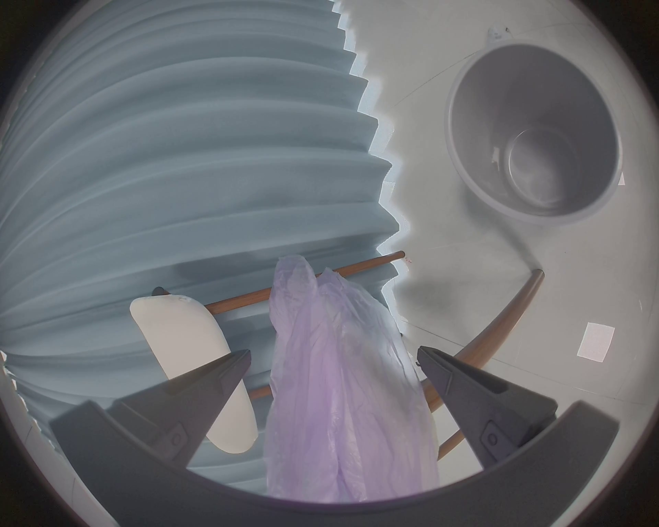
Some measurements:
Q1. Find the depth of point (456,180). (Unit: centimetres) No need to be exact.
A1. 37 cm

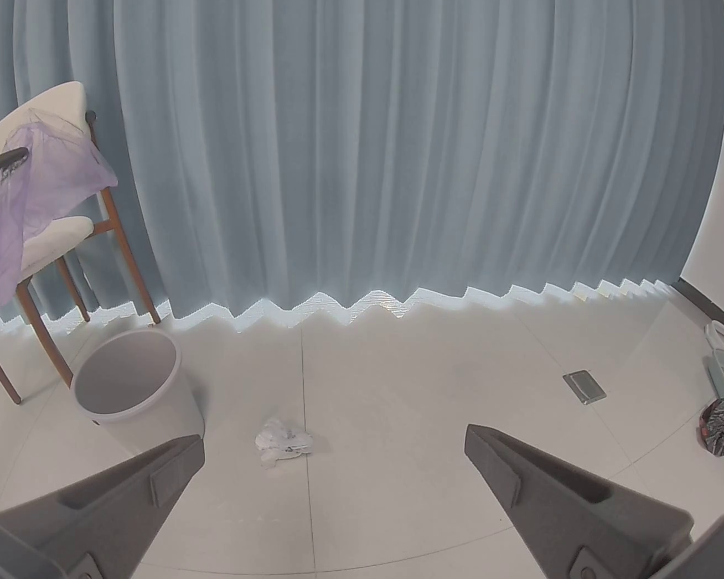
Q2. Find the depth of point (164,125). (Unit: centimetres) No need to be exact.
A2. 61 cm

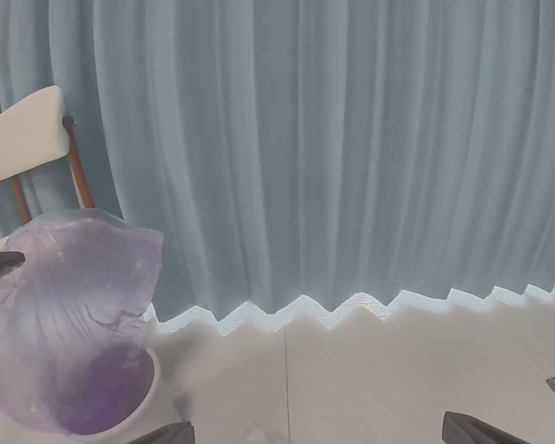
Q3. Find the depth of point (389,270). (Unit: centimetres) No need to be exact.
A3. 80 cm

